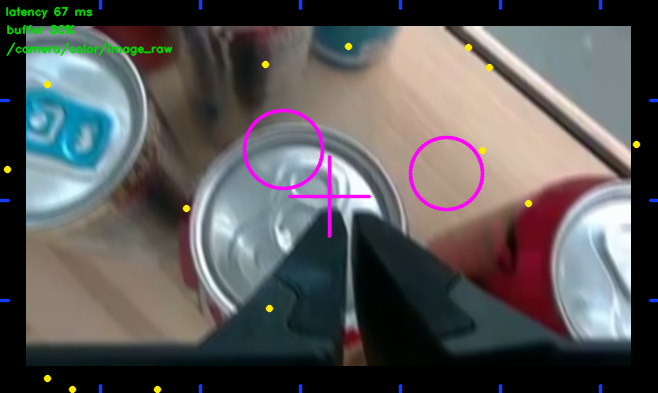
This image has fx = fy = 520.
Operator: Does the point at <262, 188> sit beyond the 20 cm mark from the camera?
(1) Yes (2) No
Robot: (2) No
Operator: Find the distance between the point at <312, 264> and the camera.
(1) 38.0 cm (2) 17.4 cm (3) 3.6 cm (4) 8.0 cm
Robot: (4) 8.0 cm
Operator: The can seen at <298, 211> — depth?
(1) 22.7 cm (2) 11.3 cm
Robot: (2) 11.3 cm
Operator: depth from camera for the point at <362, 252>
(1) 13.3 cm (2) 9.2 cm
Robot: (2) 9.2 cm
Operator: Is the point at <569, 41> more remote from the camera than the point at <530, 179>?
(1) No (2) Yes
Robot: (2) Yes
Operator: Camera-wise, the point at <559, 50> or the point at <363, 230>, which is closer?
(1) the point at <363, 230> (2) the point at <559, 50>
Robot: (1) the point at <363, 230>
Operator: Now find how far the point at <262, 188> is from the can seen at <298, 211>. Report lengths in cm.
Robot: 0.9 cm
